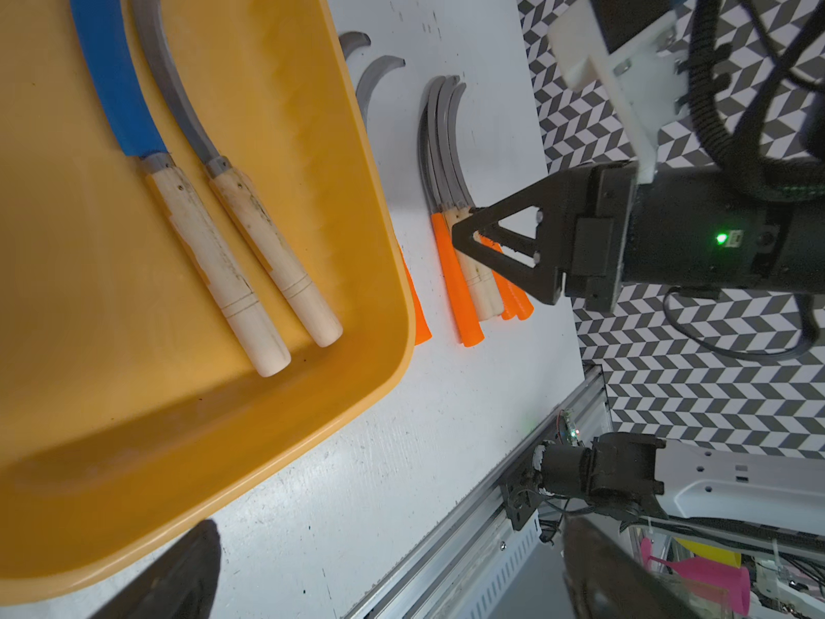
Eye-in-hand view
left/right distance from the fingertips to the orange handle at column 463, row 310 The lateral move that lines the hand up with the orange handle at column 463, row 310 is 0.112 m right.
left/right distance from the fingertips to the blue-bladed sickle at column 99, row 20 The lateral move that lines the hand up with the blue-bladed sickle at column 99, row 20 is 0.146 m left.
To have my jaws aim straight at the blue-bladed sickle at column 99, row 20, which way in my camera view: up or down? Aiming the end effector at the blue-bladed sickle at column 99, row 20 requires, in the camera image, a move up.
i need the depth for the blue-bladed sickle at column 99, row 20 The camera is separated from the blue-bladed sickle at column 99, row 20 by 0.191 m.
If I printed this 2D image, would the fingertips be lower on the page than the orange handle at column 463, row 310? Yes.
